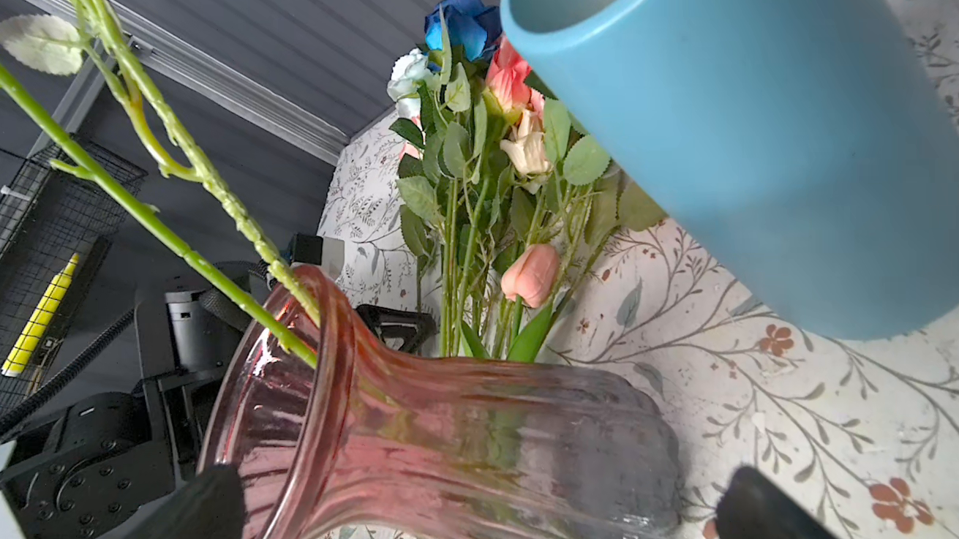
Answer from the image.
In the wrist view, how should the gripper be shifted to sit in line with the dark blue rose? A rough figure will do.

1 cm to the left / 4 cm up.

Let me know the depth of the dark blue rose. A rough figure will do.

39 cm.

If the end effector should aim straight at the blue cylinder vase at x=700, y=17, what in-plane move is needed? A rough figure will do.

4 cm to the right / 8 cm up.

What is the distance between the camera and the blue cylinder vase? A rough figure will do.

11 cm.

